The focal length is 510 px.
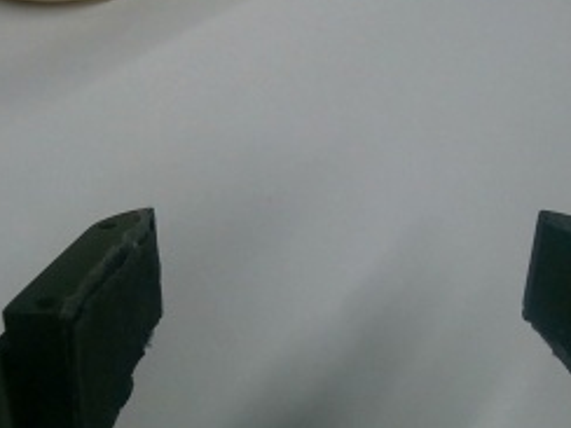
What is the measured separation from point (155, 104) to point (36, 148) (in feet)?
0.147

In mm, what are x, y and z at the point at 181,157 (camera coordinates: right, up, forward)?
(-37, 20, 182)

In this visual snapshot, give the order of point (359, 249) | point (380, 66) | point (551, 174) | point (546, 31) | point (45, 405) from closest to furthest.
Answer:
point (45, 405) → point (359, 249) → point (551, 174) → point (380, 66) → point (546, 31)

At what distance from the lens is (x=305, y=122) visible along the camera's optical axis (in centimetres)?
19.7

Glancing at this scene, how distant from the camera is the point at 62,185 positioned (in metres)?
0.171

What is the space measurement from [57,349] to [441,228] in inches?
5.50

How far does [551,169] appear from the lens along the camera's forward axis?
197 mm

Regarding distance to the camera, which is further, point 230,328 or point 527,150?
point 527,150

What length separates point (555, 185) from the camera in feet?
0.630

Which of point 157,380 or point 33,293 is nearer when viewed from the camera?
point 33,293

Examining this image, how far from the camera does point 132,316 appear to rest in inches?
3.28

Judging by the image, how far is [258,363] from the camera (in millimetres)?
144

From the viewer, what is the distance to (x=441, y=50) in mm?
230

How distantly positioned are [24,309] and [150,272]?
29 millimetres

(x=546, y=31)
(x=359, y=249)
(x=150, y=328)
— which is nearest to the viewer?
(x=150, y=328)

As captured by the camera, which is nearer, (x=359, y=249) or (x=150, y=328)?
(x=150, y=328)

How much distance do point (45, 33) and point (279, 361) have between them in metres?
0.164

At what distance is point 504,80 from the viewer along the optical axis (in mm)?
223

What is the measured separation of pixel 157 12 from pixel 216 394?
0.545ft

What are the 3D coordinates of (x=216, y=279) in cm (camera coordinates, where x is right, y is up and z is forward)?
(-2.1, -2.0, 15.8)

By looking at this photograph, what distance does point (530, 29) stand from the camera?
0.246 m

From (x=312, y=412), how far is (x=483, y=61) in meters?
0.174

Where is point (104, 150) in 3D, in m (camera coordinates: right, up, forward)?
(-0.064, 0.022, 0.180)
